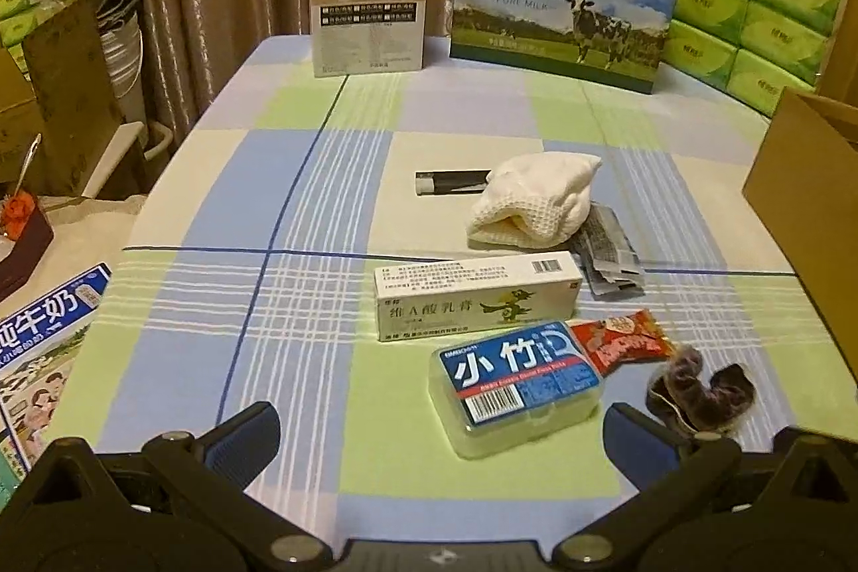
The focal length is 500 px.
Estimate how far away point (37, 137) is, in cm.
72.9
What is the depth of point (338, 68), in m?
0.544
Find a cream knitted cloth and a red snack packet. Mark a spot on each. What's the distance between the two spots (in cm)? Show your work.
Cream knitted cloth: at (535, 198), depth ~ 33.1 cm
Red snack packet: at (612, 342), depth ~ 29.4 cm
Offset across the image ~ 10.3 cm
Depth offset = 33.1 - 29.4 = 3.7 cm
Straight-line distance = sqrt(offset across the image**2 + depth offset**2) = sqrt(10.3**2 + 3.7**2) = 10.9 cm
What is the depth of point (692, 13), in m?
0.602
